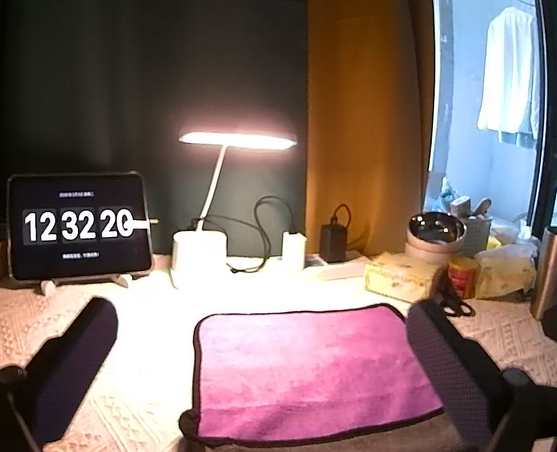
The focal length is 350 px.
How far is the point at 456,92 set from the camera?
86.80 inches

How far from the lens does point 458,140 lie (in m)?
2.311

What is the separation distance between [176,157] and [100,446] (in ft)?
1.605

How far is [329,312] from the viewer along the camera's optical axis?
51.2cm

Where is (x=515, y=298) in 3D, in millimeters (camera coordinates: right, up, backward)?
(447, -144, -537)

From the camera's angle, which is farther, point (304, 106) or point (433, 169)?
point (433, 169)

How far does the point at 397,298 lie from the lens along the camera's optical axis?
0.561m

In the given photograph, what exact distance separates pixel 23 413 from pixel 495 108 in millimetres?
2275

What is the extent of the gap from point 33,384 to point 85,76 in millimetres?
603

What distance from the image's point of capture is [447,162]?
2372mm

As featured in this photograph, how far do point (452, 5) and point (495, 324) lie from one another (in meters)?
2.563

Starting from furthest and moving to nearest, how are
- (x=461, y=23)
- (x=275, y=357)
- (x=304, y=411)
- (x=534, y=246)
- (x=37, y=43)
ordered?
(x=461, y=23) → (x=534, y=246) → (x=37, y=43) → (x=275, y=357) → (x=304, y=411)

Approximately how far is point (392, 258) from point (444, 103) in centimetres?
215.0

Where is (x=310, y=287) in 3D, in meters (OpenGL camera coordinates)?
(0.056, -0.107, -0.602)

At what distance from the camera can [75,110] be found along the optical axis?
516 mm

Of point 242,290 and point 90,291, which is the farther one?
point 242,290

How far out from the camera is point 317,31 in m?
0.574

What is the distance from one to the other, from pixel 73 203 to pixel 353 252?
54.8 centimetres

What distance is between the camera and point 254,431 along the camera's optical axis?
0.278 metres

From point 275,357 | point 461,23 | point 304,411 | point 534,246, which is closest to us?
point 304,411

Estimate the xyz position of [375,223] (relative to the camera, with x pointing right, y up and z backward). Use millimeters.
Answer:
(200, 3, -698)

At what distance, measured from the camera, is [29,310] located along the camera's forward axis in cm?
39.7

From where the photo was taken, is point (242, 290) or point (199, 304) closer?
point (199, 304)
